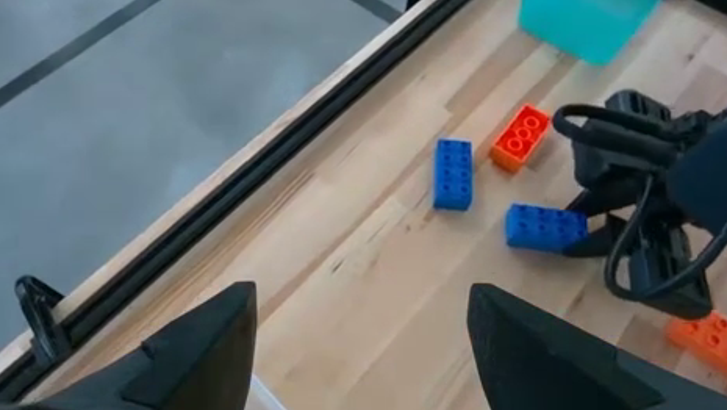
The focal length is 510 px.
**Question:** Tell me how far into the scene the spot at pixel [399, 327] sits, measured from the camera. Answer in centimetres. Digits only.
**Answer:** 41.1

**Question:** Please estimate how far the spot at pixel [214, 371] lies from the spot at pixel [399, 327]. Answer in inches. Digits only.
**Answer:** 13.7

